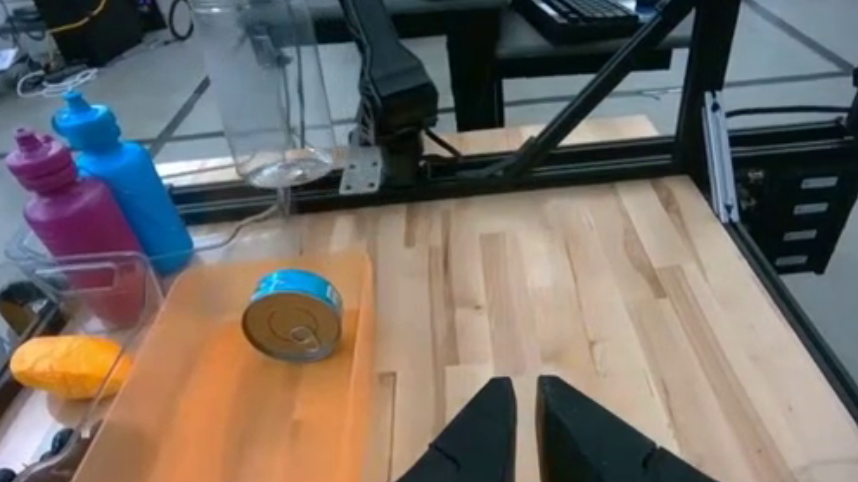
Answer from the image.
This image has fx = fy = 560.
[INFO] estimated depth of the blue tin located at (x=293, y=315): 48.7 centimetres
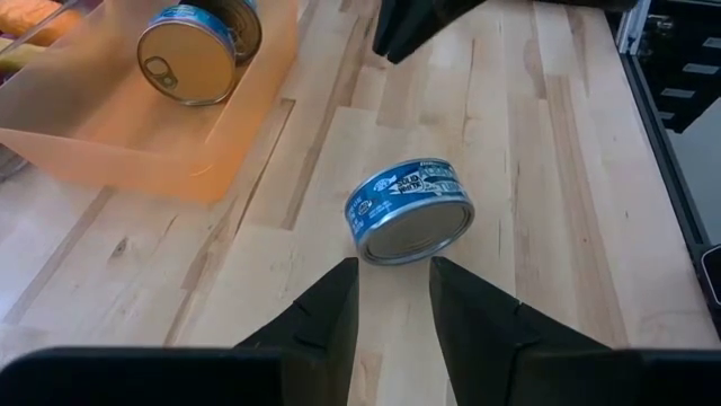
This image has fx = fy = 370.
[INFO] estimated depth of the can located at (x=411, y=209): 21.2 centimetres
